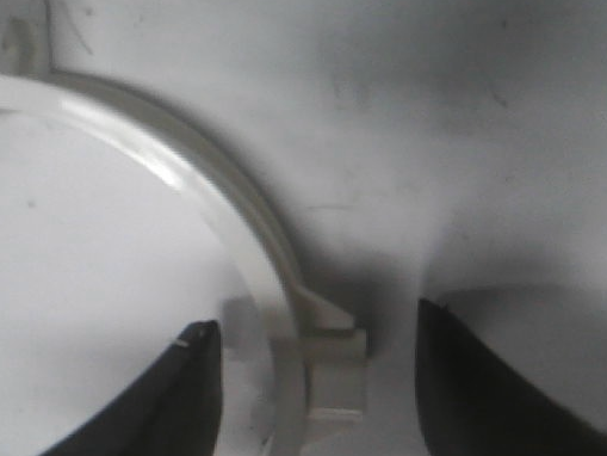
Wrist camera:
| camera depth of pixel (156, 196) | 5.1 inches |
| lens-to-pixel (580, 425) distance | 3.0 inches |
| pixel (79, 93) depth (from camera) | 4.2 inches |
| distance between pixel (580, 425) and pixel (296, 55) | 3.3 inches |
